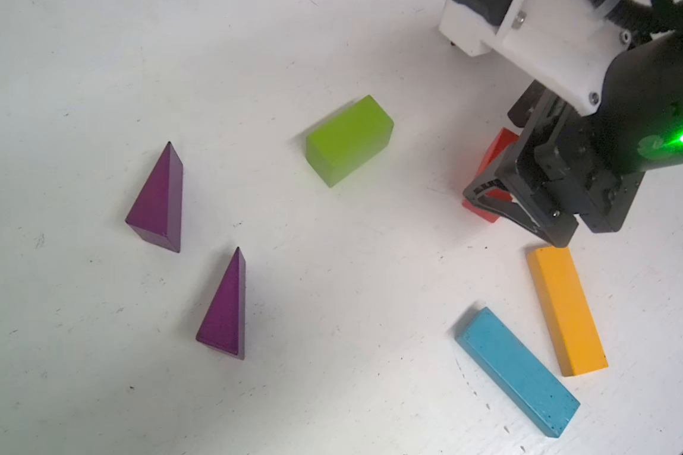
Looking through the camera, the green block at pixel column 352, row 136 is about 0.286 metres away.
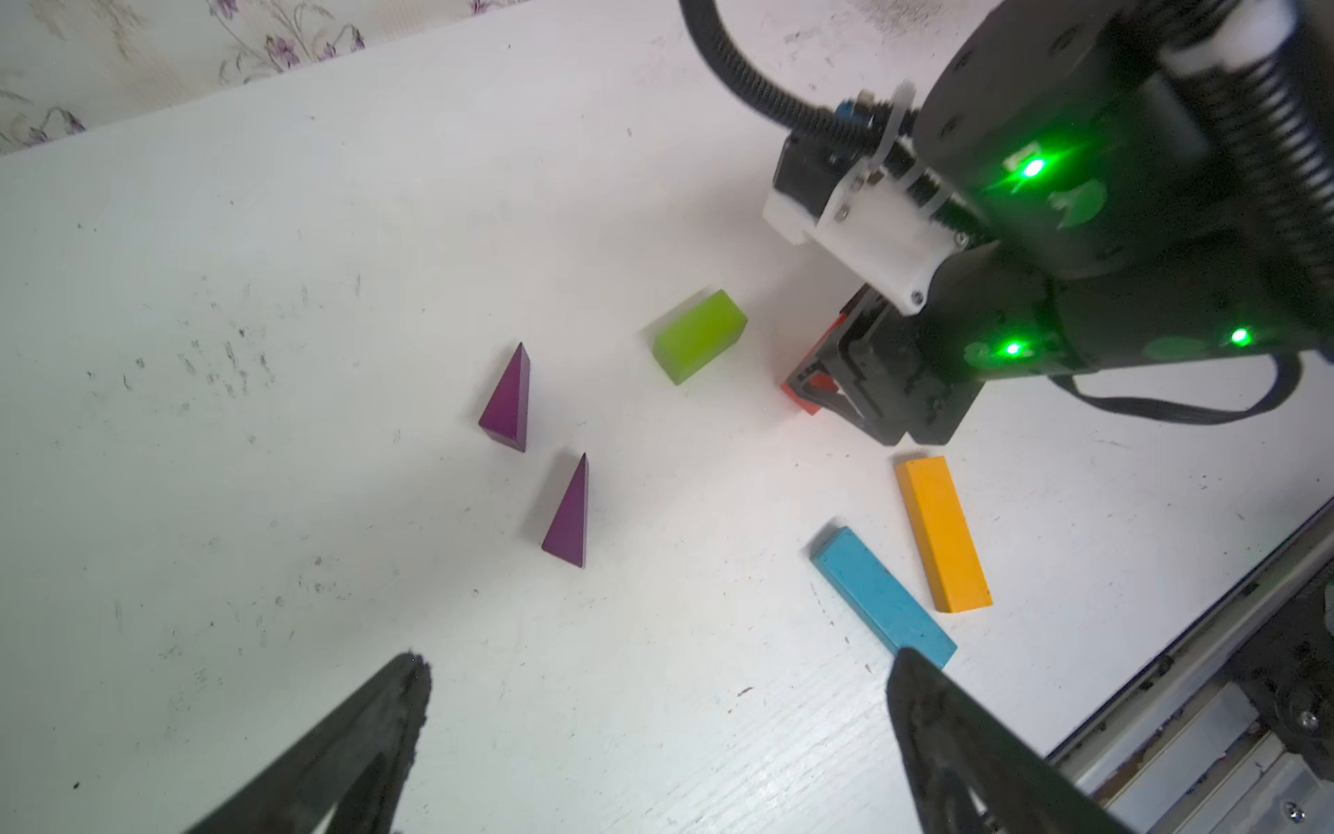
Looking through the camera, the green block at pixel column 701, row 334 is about 0.318 metres away.
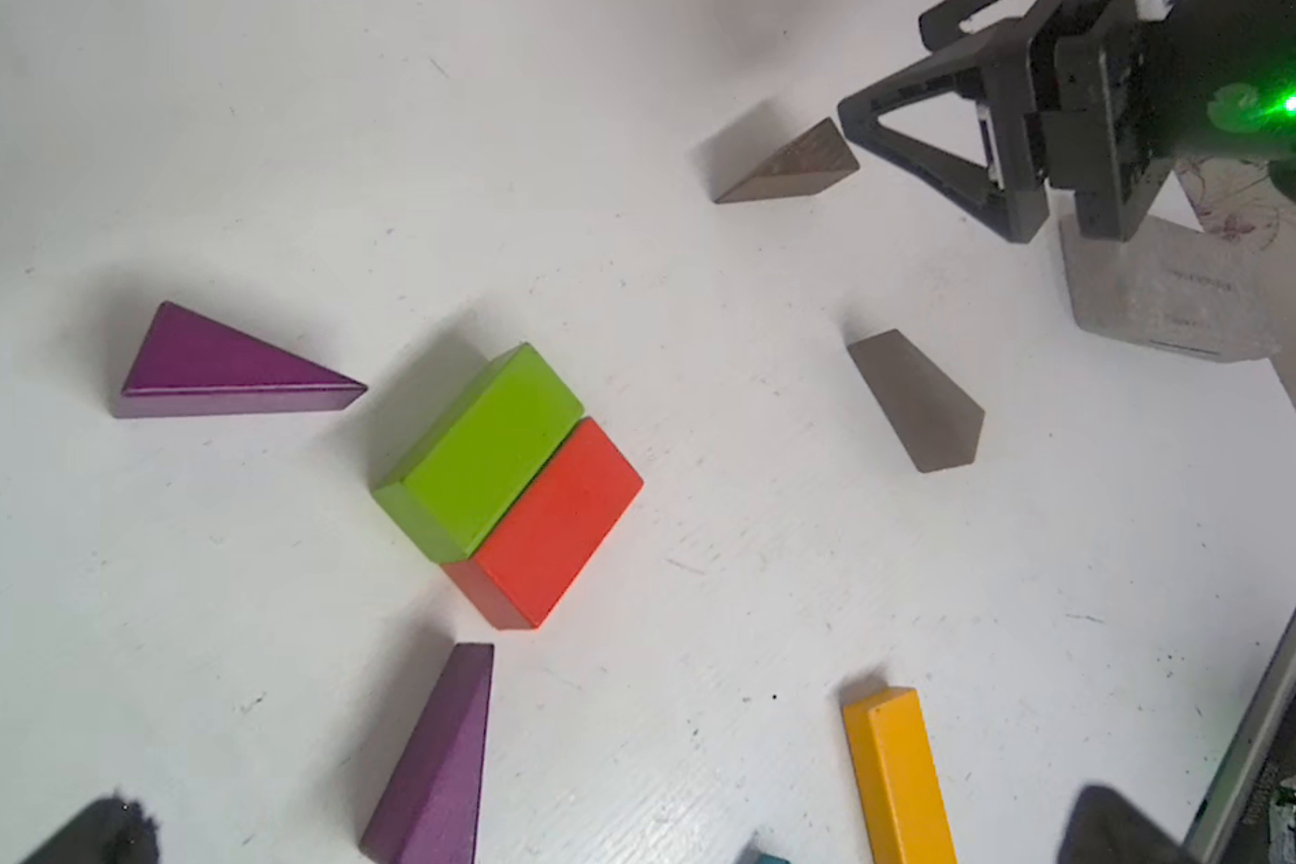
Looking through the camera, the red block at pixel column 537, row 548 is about 0.279 metres away.
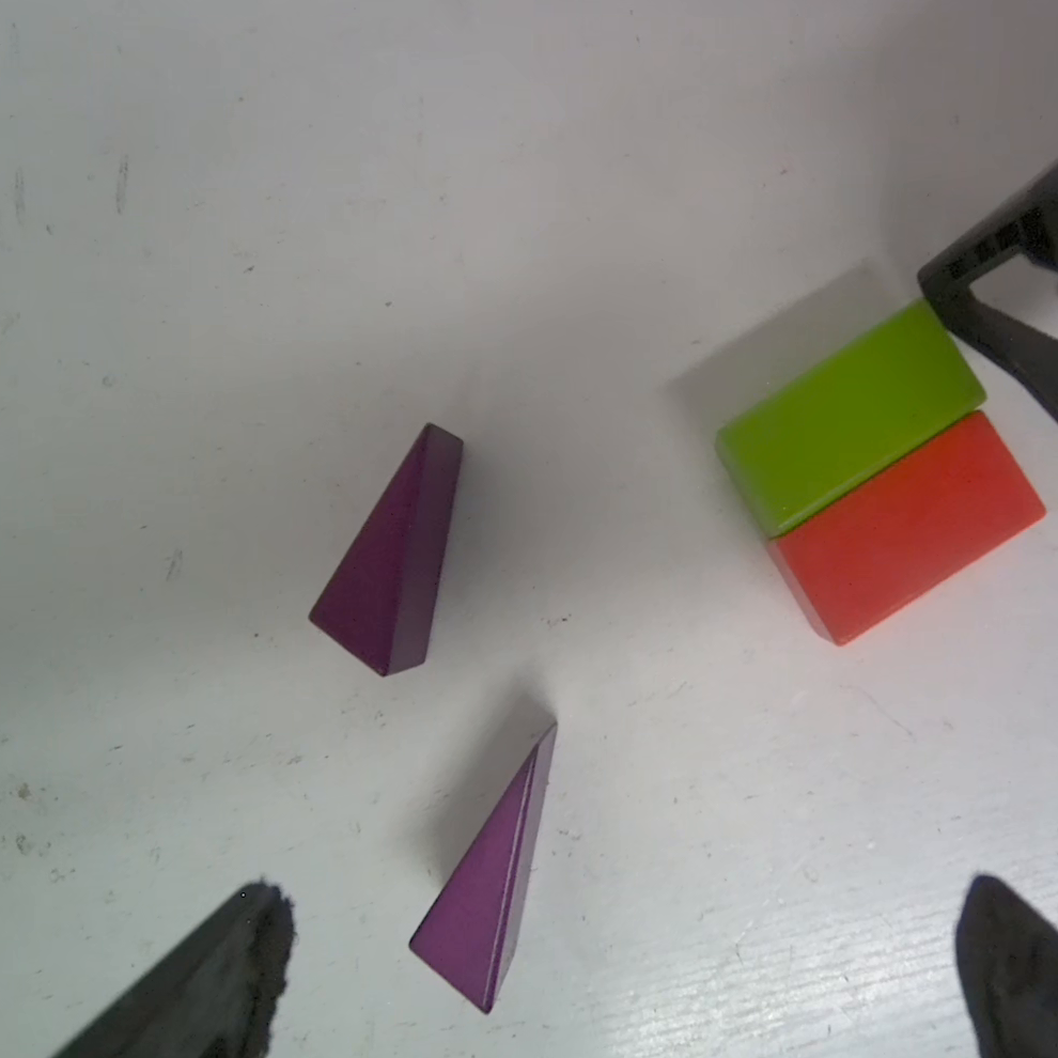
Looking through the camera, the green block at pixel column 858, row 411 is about 0.179 metres away.
